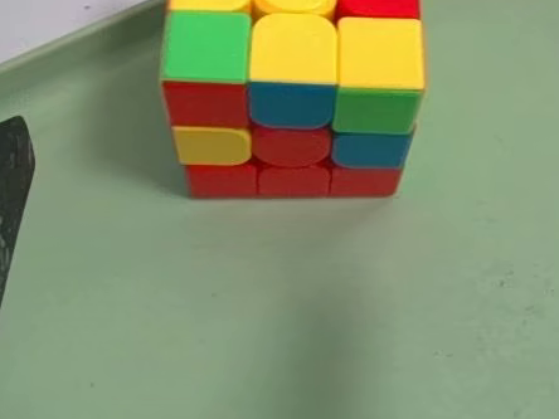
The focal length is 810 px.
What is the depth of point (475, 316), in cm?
20.3
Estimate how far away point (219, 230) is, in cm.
21.3
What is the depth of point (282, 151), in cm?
19.4
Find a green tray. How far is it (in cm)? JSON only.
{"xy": [348, 403], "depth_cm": 19.2}
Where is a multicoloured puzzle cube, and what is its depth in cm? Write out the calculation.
Location: (291, 63)
Edge pixels: (165, 42), (423, 42)
Apparent size = 423 - 165 = 258 px
Real size ≈ 5.5 cm
Depth = focal length × real size / apparent size = 810 × 5.5 / 258 = 17.3 cm
